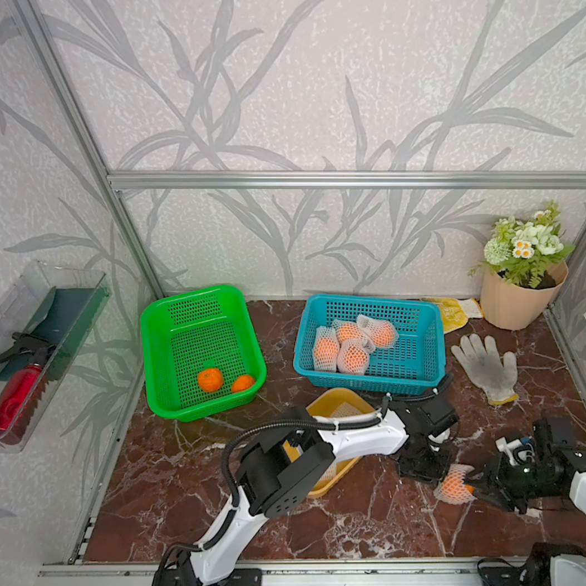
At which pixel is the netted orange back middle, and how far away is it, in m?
(383, 334), 1.056 m
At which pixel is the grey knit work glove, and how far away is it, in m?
(496, 375), 1.047 m
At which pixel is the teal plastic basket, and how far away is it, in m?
(417, 361), 1.092 m
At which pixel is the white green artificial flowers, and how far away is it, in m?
(522, 252), 0.884 m
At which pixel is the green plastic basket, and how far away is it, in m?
(175, 330), 1.142 m
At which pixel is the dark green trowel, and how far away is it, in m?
(63, 321), 0.747 m
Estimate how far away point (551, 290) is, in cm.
101.8
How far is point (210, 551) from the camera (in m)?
0.608
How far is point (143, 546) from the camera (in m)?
0.807
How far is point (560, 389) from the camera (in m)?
1.040
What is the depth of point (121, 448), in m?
0.942
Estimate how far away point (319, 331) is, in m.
1.058
